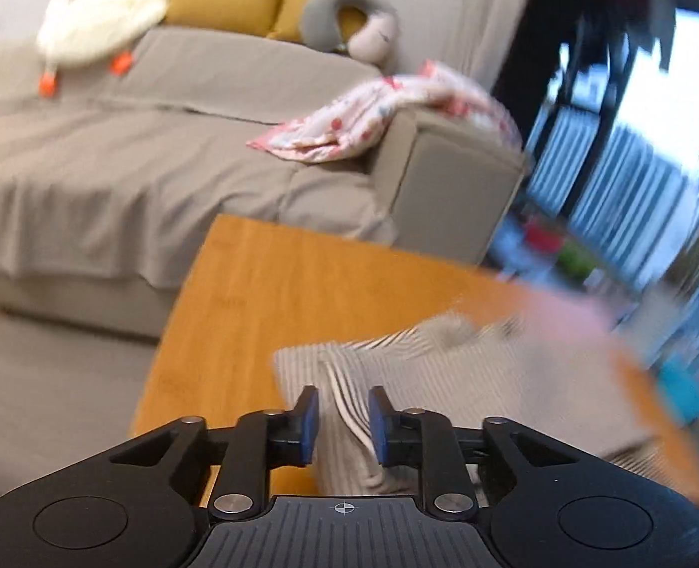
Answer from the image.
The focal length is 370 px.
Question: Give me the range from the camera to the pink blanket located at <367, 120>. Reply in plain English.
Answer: The distance from the camera to the pink blanket located at <367, 120> is 72.7cm.

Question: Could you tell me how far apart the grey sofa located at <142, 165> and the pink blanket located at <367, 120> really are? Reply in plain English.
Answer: The segment joining the grey sofa located at <142, 165> and the pink blanket located at <367, 120> has a length of 45.3cm.

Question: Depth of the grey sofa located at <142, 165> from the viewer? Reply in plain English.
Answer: In camera coordinates, the grey sofa located at <142, 165> has a depth of 58.9cm.

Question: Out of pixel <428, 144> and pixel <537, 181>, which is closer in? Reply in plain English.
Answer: Looking at pixel <428, 144> and pixel <537, 181>, what sits nearer the lens is pixel <428, 144>.

